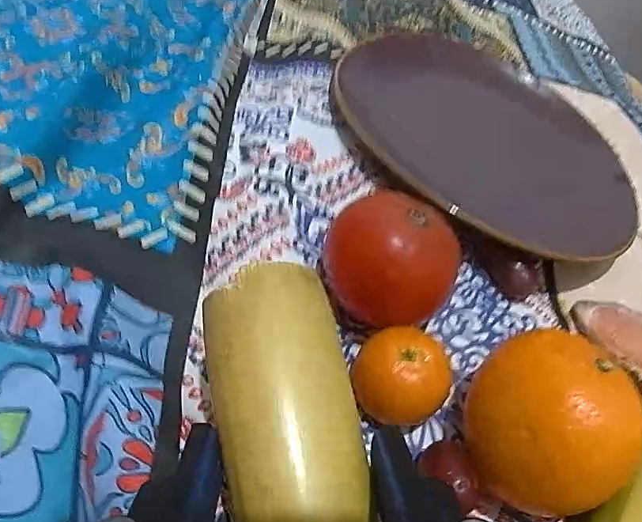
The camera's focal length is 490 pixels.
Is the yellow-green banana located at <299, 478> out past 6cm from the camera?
yes
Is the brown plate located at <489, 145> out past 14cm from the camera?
yes
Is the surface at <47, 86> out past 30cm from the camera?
no
